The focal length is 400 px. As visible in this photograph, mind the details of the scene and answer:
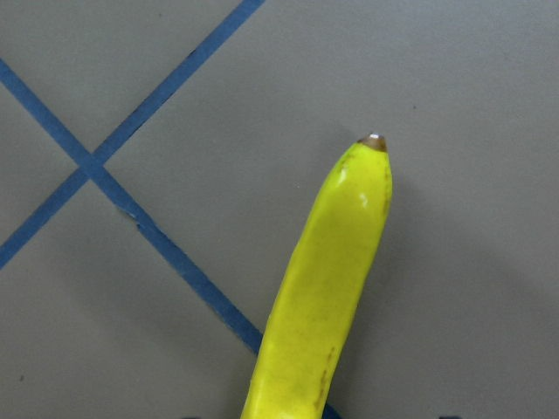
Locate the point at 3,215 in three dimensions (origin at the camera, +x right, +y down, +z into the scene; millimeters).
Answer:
(-156, 4, 226)

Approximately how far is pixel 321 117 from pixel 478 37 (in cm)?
9.3

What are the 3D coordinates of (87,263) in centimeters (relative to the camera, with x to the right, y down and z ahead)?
(-10.4, 3.0, 21.9)

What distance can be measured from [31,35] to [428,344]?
0.919 ft

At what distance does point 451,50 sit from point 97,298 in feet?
0.755

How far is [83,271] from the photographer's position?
21.8cm

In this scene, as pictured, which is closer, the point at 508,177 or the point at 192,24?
the point at 508,177

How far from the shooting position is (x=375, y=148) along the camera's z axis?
0.185 m

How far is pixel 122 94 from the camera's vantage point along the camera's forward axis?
0.746 ft

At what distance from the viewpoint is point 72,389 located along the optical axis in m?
0.212

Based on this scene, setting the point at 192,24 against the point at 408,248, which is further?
the point at 192,24

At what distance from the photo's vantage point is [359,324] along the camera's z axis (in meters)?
0.203

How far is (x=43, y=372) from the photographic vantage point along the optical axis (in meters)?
0.214

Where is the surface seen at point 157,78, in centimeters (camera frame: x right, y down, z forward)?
(-6.9, -7.3, 22.7)

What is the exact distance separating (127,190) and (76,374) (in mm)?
101

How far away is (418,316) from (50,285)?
0.195 m

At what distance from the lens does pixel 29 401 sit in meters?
0.213

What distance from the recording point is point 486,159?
0.206 metres

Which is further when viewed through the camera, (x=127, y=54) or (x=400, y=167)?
(x=127, y=54)

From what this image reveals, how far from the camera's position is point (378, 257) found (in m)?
0.205

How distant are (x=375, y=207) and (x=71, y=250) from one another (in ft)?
0.535
